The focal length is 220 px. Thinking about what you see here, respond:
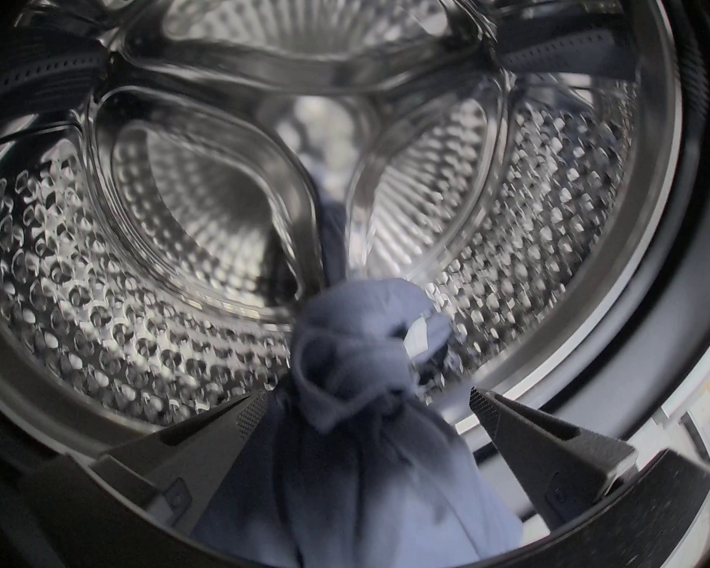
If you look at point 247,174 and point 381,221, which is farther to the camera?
point 381,221

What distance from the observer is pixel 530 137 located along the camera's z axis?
6.88 inches

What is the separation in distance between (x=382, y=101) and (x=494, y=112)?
0.15 meters

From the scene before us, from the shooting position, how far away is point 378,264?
0.25 m

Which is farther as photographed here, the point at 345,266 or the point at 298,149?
the point at 345,266

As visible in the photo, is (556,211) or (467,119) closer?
(556,211)

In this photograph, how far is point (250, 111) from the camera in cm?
15.1

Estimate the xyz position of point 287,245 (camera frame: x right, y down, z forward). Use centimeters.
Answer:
(-7.7, -4.4, 24.1)

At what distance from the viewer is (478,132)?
0.677 ft

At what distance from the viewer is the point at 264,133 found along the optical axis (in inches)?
6.51

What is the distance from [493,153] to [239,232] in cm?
32.1

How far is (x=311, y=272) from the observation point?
25.8 cm

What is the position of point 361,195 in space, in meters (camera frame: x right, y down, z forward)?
(0.007, -0.092, 0.217)

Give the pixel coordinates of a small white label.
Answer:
(419,339)

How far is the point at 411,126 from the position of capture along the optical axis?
188mm

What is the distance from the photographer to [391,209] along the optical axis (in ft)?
0.75

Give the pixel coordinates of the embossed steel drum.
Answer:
(171,213)

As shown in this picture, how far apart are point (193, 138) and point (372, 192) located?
0.617ft

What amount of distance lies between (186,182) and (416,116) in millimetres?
244
